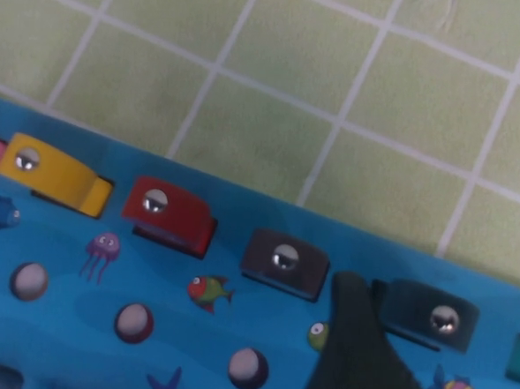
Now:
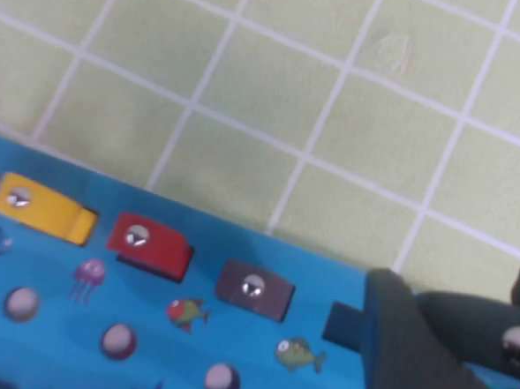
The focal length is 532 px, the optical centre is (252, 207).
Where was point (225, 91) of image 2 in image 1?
[252, 53]
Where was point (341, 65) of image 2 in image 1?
[379, 24]
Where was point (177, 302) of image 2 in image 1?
[198, 279]
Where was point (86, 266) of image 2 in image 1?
[99, 240]
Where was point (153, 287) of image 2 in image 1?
[172, 262]
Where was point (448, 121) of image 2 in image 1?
[500, 82]
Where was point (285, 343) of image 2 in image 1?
[319, 326]
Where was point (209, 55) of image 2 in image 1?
[235, 16]
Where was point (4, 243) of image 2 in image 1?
[13, 217]
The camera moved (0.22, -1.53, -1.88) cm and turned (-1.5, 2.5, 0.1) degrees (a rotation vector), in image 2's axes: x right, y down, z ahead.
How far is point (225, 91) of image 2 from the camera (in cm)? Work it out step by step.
Same point in image 1: (252, 53)
Lens distortion: small
Without the rotation = (252, 53) rotated by (1.5, -2.5, -0.1) degrees = (228, 38)
Disparity in y = 38 - 91 = -53 px
Pixels from centre = 38 - 207 = -169 px
Depth = (focal length * move down - pixels from centre * move ahead) / disparity = (532 * (-1.53) - (-169) * (-1.88)) / (-53) = (-813.96 - 317.72) / (-53) = -1131.68 / (-53) = 21.4 cm
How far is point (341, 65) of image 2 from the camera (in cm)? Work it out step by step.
Same point in image 1: (379, 24)
Lens distortion: small
Without the rotation = (379, 24) rotated by (1.5, -2.5, -0.1) degrees = (355, 10)
Disparity in y = 10 - 65 = -55 px
Pixels from centre = 10 - 207 = -197 px
Depth = (focal length * move down - pixels from centre * move ahead) / disparity = (532 * (-1.53) - (-197) * (-1.88)) / (-55) = (-813.96 - 370.36) / (-55) = -1184.32 / (-55) = 21.5 cm
